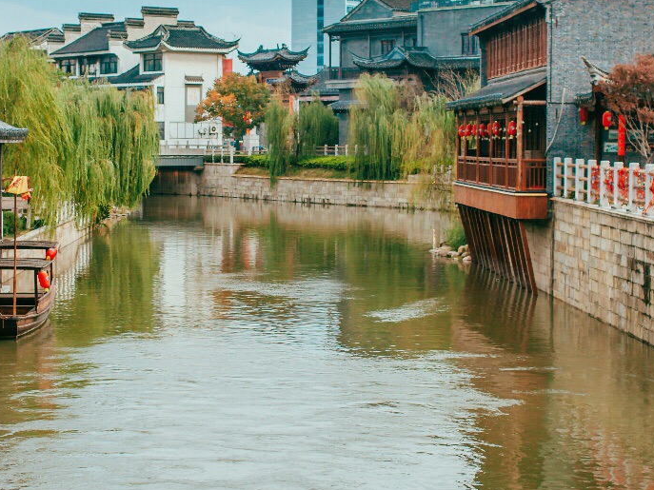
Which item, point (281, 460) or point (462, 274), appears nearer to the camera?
point (281, 460)

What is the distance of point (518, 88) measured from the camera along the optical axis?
2815 centimetres

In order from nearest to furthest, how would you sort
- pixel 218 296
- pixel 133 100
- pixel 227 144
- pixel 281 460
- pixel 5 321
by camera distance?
1. pixel 281 460
2. pixel 5 321
3. pixel 218 296
4. pixel 133 100
5. pixel 227 144

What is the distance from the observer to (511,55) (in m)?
32.0

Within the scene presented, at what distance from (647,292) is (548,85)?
324 inches

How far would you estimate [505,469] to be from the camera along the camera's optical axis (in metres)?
13.7

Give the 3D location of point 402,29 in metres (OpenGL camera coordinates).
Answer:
(4.64, 13.30, -71.68)

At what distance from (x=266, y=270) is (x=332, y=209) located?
2308cm

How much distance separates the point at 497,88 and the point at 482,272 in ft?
17.2

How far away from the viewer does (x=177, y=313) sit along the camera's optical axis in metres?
25.3

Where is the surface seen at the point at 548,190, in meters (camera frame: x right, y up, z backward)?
(5.34, 1.31, -28.19)

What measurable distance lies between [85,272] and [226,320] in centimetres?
905

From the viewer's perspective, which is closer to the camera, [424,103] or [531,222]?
[531,222]

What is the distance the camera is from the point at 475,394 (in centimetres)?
1771

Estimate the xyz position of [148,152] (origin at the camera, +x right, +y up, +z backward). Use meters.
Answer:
(-7.44, 3.84, -47.94)

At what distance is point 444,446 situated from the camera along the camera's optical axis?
14.6m

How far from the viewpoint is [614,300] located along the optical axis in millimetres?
23056

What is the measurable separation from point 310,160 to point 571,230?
36.9 m

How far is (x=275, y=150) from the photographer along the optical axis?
62.5 meters

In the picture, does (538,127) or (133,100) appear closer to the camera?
(538,127)

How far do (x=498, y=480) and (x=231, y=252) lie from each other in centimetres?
2531

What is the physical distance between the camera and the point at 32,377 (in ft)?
60.3

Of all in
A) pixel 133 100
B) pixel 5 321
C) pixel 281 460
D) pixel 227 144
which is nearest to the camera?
pixel 281 460
